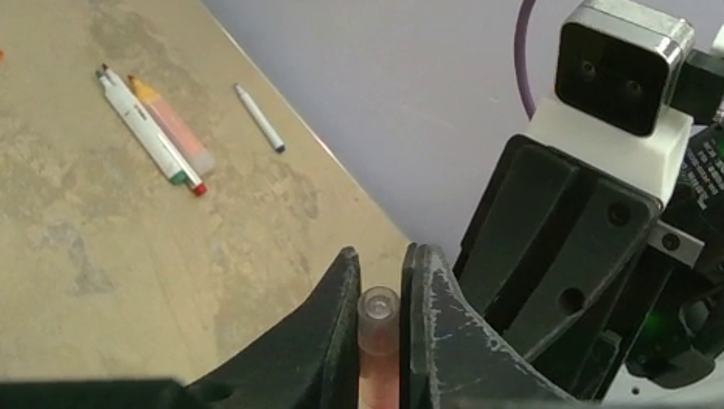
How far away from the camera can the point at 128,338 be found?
45.0 cm

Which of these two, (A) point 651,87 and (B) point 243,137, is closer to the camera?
(A) point 651,87

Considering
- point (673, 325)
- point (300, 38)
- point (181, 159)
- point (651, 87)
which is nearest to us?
point (651, 87)

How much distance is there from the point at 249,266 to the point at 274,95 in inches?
9.62

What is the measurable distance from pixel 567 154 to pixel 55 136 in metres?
0.39

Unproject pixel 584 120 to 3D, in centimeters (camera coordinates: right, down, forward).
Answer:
(8.3, -3.1, 24.0)

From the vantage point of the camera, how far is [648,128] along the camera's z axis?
22.6cm

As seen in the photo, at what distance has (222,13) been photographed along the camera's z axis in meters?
0.80

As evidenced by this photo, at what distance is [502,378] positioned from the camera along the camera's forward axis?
0.08m

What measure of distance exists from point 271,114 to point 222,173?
0.431 ft

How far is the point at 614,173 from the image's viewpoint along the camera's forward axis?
23.3 centimetres

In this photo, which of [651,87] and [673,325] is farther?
[673,325]

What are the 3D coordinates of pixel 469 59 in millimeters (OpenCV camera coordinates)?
(121, -160, 723)

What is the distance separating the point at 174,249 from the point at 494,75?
0.39 metres

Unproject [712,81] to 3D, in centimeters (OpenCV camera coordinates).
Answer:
(11.8, -4.1, 21.1)

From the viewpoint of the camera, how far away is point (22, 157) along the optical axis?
466 millimetres

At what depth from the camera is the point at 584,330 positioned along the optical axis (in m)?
0.23

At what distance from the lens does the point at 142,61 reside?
0.61 metres

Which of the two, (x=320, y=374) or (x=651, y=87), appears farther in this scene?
(x=651, y=87)

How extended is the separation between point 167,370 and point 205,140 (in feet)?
0.75

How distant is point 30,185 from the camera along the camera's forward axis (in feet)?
1.50

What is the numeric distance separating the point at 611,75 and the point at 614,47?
0.036ft

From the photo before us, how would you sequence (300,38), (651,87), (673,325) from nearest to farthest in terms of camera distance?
(651,87)
(673,325)
(300,38)
